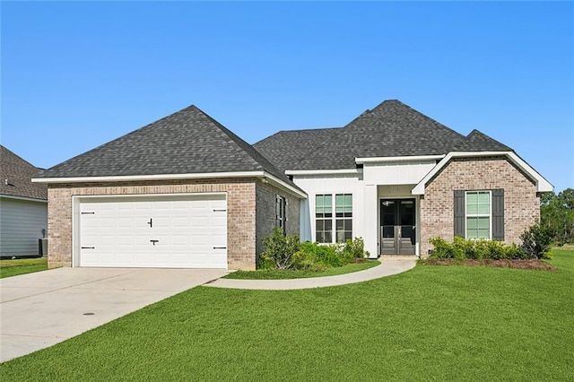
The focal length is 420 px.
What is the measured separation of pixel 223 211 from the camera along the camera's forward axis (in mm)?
13227

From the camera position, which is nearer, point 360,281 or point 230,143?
point 360,281

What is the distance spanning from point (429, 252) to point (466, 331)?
9.88 m

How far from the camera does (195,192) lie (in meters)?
13.3

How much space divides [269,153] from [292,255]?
1005cm

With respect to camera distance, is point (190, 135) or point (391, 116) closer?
point (190, 135)

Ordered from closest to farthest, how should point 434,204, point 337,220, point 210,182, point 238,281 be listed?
point 238,281 < point 210,182 < point 434,204 < point 337,220

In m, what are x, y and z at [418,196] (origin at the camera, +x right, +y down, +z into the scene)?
(5.55, 0.25, 17.83)

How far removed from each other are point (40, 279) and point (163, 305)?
225 inches

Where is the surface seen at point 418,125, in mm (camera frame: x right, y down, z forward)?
(6298, -3117, 20234)

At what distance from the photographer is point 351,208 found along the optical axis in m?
19.0

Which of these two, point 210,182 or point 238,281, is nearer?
point 238,281

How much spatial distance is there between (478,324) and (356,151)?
13802 millimetres

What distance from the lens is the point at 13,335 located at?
6.19 m

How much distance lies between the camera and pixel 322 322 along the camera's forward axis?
22.7 feet

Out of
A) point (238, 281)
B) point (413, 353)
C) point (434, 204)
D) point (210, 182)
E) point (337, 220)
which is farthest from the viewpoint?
point (337, 220)

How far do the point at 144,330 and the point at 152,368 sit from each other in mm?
1600

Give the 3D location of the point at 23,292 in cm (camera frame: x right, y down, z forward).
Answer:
(-599, 232, 961)

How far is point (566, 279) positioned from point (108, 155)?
14838mm

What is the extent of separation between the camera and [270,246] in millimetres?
13227

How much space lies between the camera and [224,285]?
10086mm

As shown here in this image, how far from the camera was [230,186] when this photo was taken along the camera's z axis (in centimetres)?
1308

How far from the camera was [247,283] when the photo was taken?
10406 mm
